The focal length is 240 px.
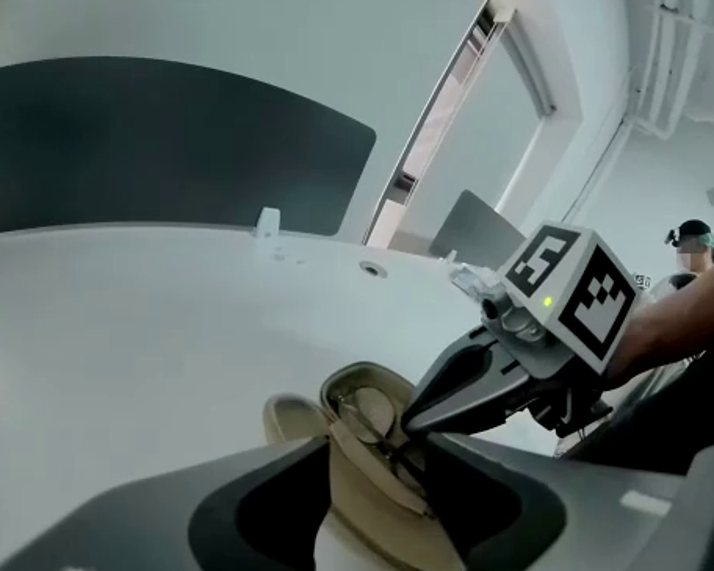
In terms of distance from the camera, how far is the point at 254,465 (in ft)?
0.189

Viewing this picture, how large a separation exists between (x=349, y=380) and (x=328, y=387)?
0.022 meters

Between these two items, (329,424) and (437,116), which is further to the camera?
(437,116)

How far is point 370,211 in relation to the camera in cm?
82.0

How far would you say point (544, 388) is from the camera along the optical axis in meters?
0.109

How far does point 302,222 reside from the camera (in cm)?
48.3

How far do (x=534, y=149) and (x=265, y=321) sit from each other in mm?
1623

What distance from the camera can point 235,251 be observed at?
0.374 m

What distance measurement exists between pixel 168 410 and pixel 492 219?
100.2cm

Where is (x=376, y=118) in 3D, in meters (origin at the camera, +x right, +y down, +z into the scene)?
(0.046, -0.481, 0.620)

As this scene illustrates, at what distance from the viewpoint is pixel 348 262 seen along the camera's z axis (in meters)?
0.497

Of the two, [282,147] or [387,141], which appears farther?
[387,141]

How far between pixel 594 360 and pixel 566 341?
0.026m

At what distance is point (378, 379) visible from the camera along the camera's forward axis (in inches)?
8.28

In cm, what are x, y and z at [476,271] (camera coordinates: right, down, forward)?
(49.3, -6.9, 91.3)

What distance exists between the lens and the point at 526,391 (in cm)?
11.5

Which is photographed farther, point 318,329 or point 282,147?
point 282,147
